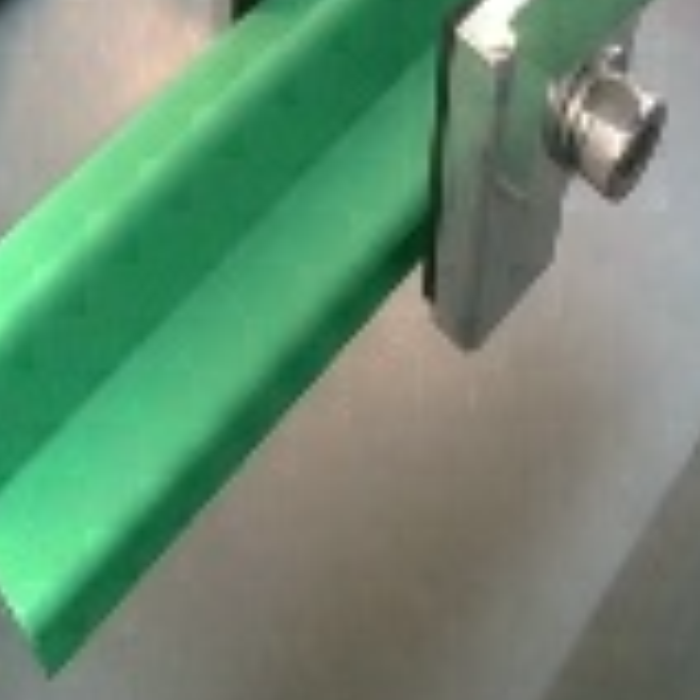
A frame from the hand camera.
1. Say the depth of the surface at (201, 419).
Looks like 11.9 centimeters.
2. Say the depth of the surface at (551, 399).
Looks like 22.8 centimeters.
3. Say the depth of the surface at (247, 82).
Looks like 12.8 centimeters.
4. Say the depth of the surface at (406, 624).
Looks like 20.5 centimeters.
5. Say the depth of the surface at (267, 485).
Looks like 22.0 centimeters.
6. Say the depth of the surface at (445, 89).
Looks like 11.3 centimeters.
